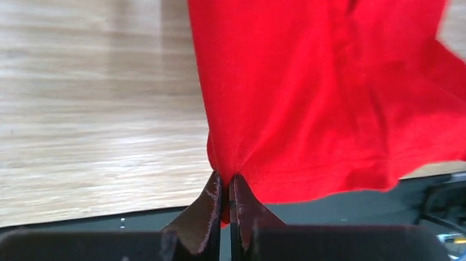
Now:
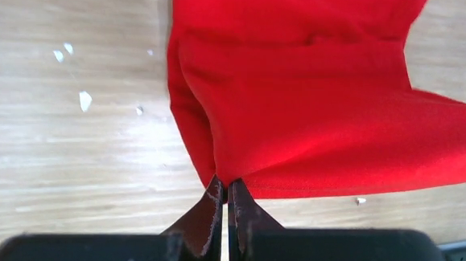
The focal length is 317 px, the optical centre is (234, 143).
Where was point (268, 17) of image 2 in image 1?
out of view
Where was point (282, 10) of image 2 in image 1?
out of view
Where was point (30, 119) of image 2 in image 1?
out of view
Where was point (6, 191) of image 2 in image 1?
out of view
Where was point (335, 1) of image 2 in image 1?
out of view
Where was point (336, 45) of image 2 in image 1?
out of view
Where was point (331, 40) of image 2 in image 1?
out of view
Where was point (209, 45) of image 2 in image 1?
out of view
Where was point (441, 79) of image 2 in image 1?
out of view
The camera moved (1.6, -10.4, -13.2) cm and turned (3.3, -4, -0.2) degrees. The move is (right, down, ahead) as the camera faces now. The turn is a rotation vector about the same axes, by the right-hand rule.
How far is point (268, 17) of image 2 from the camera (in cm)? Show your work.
Match in image 1: out of view, so can't triangulate
Depth by eye ≈ 29.3 cm
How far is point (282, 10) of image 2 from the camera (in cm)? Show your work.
Match in image 1: out of view, so can't triangulate
Depth by eye ≈ 29.2 cm
